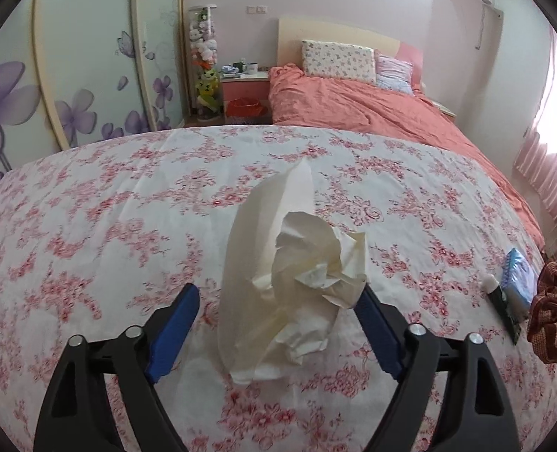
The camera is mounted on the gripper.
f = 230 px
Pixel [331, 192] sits 20.7 centimeters from the camera.
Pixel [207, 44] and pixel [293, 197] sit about 213.6 centimeters from each other.
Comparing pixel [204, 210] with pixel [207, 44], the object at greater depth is pixel [207, 44].
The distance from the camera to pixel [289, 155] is 24.6 centimeters.
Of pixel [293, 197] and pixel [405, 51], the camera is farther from pixel [405, 51].
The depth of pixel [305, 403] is 9.4 centimeters.
